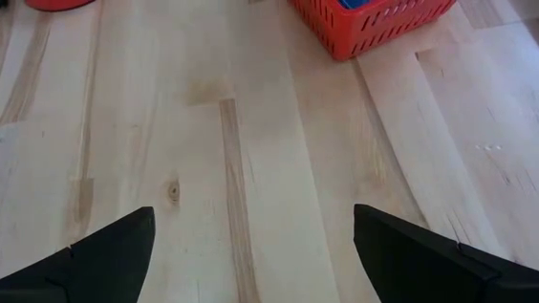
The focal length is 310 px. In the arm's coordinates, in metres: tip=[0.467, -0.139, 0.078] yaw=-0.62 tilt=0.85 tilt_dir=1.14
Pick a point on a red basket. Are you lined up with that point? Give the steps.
Red basket: pixel (353, 30)
Spot straight below the gripper: (279, 264)
Offset right in the image ~ 0.059 m
Offset up in the image ~ 0.136 m
Image right, in the arm's axes = (cos(yaw), sin(yaw)) = (cos(-0.62), sin(-0.62)) = (0.814, -0.581)
Image up, in the arm's axes = (-sin(yaw), cos(yaw)) = (0.581, 0.814)
Move = offset right * image right + offset up * image up = 0.059 * (0.814, -0.581) + 0.136 * (0.581, 0.814) = (0.127, 0.076) m
New position = tip + move = (0.467, -0.139) + (0.127, 0.076) = (0.594, -0.063) m
Length of the move = sqrt(0.127**2 + 0.076**2) = 0.148 m
Lined up (within 0.02 m)? 0.148 >= 0.02, so no
